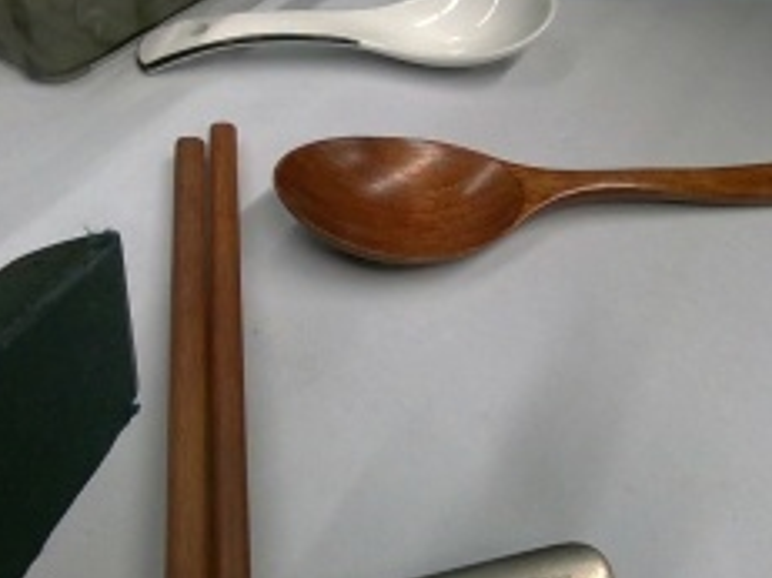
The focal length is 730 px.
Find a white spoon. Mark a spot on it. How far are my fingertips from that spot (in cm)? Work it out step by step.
Where the fingertips would meet: at (479, 258), depth: about 11.4 cm
White spoon: at (462, 25), depth: about 24.7 cm
Ahead = object depth - fingertip depth = 24.7 - 11.4 = 13.3 cm
Right of the fingertips: about 0.6 cm
Down from the fingertips: about -7.1 cm
Distance = sqrt(ahead^2 + right^2 + down^2) = sqrt(13.3^2 + 0.6^2 + (-7.1)^2) = 15.1 cm
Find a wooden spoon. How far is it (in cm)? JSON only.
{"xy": [409, 202], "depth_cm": 18.4}
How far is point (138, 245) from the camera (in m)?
0.182
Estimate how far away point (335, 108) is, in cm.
22.6
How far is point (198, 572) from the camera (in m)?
0.126
